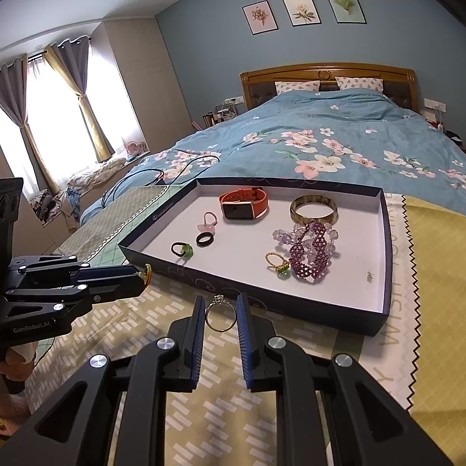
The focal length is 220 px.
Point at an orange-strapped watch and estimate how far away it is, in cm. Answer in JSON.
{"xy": [246, 203], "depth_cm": 26.9}
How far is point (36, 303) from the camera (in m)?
0.101
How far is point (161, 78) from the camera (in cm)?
207.5
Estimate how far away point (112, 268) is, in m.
0.170
